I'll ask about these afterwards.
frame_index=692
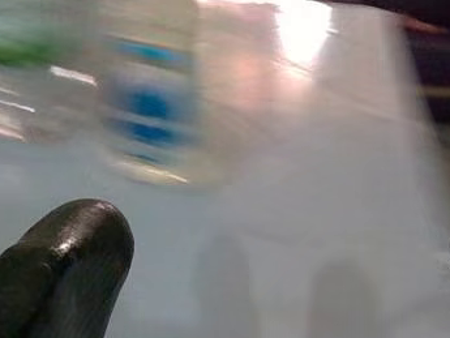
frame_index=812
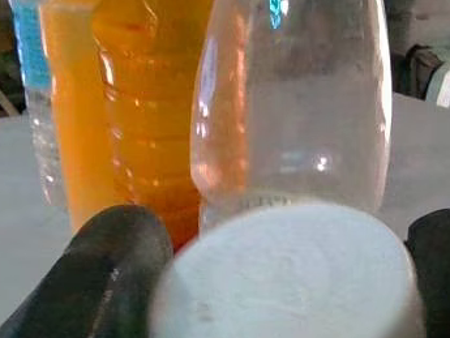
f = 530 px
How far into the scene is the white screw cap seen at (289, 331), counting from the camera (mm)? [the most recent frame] 69 millimeters.
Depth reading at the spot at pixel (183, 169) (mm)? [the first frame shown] 353 millimeters.
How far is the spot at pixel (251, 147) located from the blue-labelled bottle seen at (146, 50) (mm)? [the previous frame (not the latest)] 138 millimeters.
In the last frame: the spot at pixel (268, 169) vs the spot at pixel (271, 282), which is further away The spot at pixel (268, 169).
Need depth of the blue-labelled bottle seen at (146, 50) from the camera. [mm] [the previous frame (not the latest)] 288 millimeters.
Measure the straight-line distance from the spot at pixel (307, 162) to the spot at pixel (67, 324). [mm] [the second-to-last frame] 331 millimeters.
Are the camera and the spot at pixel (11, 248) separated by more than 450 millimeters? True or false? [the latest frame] False.
